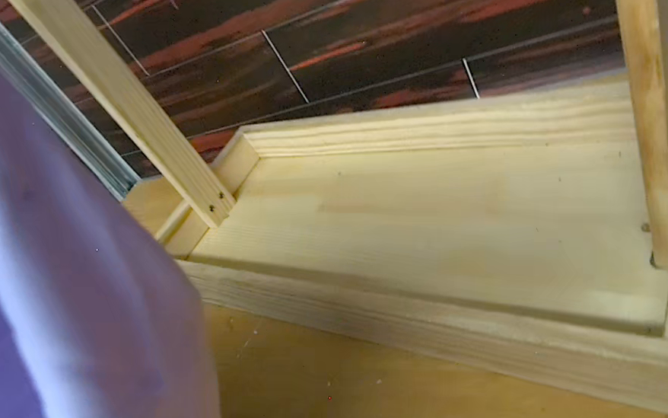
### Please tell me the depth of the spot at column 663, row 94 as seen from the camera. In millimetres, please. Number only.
259

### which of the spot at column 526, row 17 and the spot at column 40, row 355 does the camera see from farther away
spot at column 526, row 17

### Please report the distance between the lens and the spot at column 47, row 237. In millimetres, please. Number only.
115

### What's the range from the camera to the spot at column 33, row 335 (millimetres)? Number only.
116

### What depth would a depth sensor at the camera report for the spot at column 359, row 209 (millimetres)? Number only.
547

